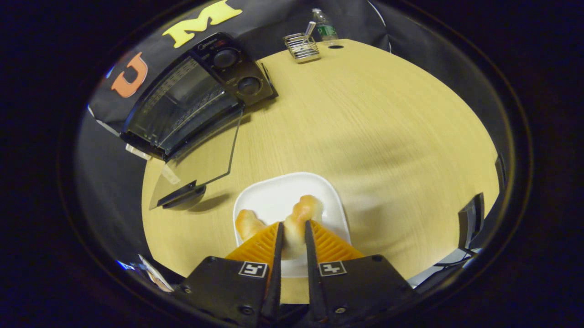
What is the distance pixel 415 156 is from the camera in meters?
0.139

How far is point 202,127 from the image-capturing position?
0.867 ft

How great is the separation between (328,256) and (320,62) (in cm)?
43.7

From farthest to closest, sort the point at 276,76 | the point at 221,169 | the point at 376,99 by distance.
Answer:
the point at 276,76 → the point at 221,169 → the point at 376,99

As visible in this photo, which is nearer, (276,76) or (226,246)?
(226,246)

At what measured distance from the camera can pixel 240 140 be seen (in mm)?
249

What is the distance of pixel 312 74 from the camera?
26.8cm

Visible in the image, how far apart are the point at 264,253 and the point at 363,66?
1.345ft

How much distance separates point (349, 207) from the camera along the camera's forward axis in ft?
0.491

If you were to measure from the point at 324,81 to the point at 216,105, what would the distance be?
22.3cm

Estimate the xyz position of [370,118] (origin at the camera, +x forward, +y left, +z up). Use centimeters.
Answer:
(18.1, -11.3, 8.0)

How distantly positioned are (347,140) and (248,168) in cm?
15.1

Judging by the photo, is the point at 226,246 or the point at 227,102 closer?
the point at 226,246

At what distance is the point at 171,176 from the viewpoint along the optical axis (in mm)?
306

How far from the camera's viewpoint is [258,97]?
0.240m

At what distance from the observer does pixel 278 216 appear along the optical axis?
0.172 metres

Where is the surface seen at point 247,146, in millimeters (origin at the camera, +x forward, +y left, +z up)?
(236, 77, 39)

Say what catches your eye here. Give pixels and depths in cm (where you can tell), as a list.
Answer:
- oven (191, 100): 32.6 cm
- bottle (325, 30)
- croissant (296, 218): 14.3 cm
- black handle (178, 197): 16.2 cm
- white plate (274, 196): 18.4 cm
- wire holder (301, 46)
